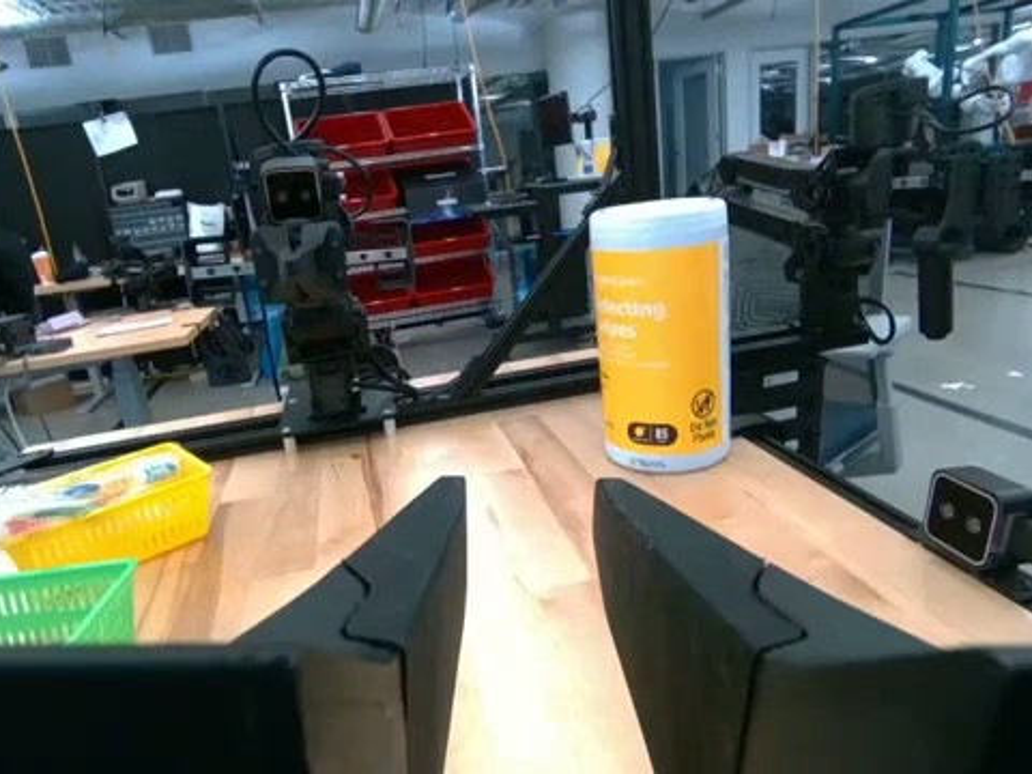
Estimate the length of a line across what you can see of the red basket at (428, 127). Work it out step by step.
Actual size ~ 51.6 cm
Edges: (387, 132), (475, 122)
Size in the image = sqrt((475 - 387)**2 + (132 - 122)**2) = 89 px
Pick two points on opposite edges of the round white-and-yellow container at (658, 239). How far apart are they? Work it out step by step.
Actual size ~ 9.9 cm
Edges: (599, 336), (728, 334)
Size in the image = sqrt((728 - 599)**2 + (336 - 334)**2) = 129 px
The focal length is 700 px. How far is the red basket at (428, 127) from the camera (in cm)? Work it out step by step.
Distance = focal length * actual size / size in the image = 700 * 51.6 / 89 = 405.8 cm
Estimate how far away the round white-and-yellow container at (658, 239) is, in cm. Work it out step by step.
Distance = focal length * actual size / size in the image = 700 * 9.9 / 129 = 53.7 cm
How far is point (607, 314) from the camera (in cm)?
55.8
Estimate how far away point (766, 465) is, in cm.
55.8
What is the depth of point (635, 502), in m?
0.094
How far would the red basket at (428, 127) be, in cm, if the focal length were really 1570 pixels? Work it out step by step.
Distance = focal length * actual size / size in the image = 1570 * 51.6 / 89 = 910.2 cm
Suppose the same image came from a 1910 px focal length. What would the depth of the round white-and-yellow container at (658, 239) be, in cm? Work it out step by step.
Distance = focal length * actual size / size in the image = 1910 * 9.9 / 129 = 146.6 cm
